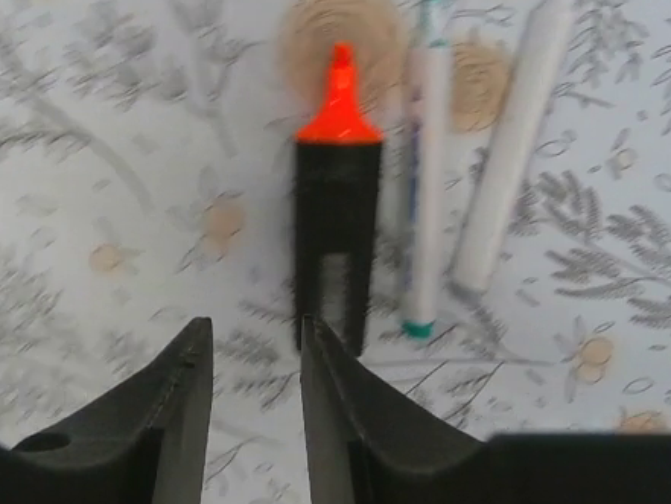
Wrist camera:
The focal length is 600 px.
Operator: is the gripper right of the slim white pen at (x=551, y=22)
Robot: No
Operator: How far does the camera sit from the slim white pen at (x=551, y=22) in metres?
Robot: ~0.174 metres
